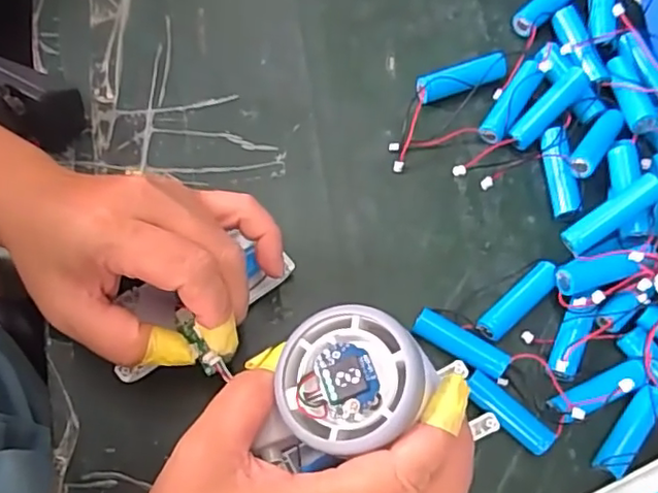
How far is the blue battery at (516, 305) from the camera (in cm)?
32.6
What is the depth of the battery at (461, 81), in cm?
35.5
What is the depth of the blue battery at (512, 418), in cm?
31.4
